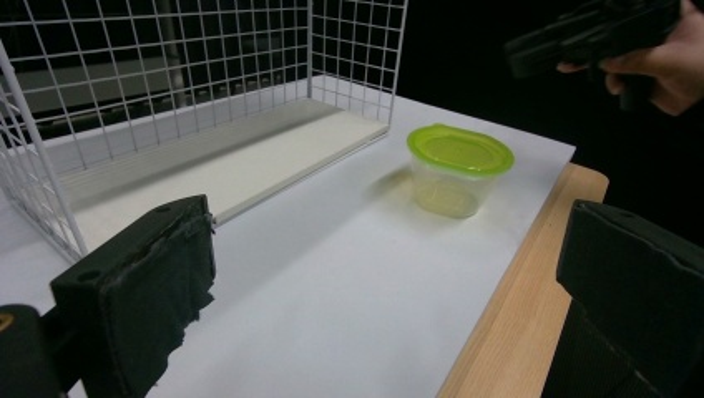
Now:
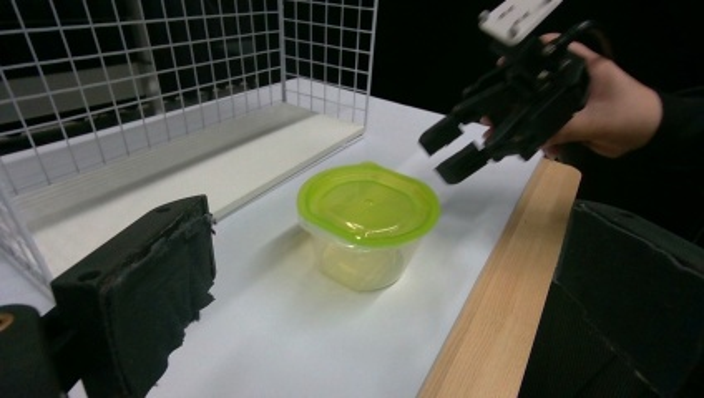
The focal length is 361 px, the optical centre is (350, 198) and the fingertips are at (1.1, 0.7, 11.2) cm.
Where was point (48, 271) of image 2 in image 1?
[86, 251]
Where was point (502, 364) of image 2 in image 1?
[524, 365]
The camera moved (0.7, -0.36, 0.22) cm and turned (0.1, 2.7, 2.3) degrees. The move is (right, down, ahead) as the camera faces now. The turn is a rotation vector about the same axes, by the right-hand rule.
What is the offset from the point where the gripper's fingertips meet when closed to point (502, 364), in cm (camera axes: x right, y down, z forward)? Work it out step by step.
In image 1: (524, 365)
Lens distortion: small
Corrected for the turn = (524, 365) rotated by (-0.1, -2.7, -2.3) degrees = (510, 356)
Parallax in x = 510 − 502 = 8 px, too small to triangulate
Depth by eye ≈ 25.1 cm
Right of the camera ≈ 10.7 cm
Down from the camera ≈ 11.7 cm
From the fingertips = (right, down, depth) − fingertips = (10.7, 11.7, 25.1) − (1.1, 0.7, 11.2) = (9.6, 11.0, 13.9) cm
Would the fingertips close on that exact spot? no
